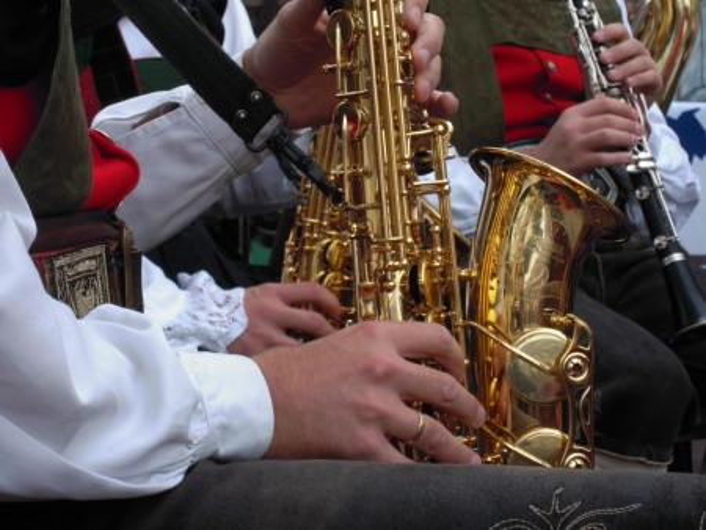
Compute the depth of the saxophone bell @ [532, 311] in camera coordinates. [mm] 1296mm
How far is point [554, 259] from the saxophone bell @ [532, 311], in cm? 6.8cm
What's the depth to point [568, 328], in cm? 128.4cm
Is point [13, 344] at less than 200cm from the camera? yes
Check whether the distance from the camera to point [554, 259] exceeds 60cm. yes
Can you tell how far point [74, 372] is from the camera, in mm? 936mm
